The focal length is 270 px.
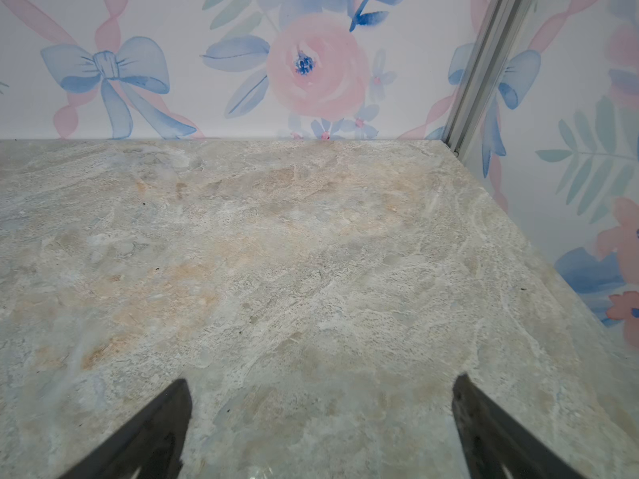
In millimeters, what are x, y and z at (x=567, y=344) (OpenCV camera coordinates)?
(204, 80, 216)

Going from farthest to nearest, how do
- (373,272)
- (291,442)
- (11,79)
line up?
(11,79), (373,272), (291,442)

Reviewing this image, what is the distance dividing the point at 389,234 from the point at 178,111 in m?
0.35

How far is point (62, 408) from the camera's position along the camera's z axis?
16.7cm

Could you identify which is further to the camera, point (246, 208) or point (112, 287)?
point (246, 208)

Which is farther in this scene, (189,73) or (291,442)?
(189,73)

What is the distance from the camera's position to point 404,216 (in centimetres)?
31.3

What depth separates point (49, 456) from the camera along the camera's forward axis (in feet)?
0.50

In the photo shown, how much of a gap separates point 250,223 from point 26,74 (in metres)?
0.36

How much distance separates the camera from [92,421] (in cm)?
16.3

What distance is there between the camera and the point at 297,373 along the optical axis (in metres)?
0.19

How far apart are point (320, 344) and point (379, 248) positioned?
0.11 m

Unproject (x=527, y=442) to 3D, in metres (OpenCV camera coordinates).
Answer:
(0.049, 0.044, 0.062)

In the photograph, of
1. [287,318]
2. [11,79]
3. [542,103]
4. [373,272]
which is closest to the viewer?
[287,318]

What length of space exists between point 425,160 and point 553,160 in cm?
15.9

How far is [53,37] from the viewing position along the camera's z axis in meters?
0.33

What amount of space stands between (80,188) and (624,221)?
0.54 m

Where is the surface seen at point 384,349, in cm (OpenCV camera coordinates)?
(4.9, 7.8, 20.2)

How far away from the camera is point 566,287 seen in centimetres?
26.2

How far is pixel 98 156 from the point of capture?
14.23 inches

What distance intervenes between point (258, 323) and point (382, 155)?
0.30 meters

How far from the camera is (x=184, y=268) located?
0.800 feet

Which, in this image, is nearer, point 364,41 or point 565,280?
point 565,280
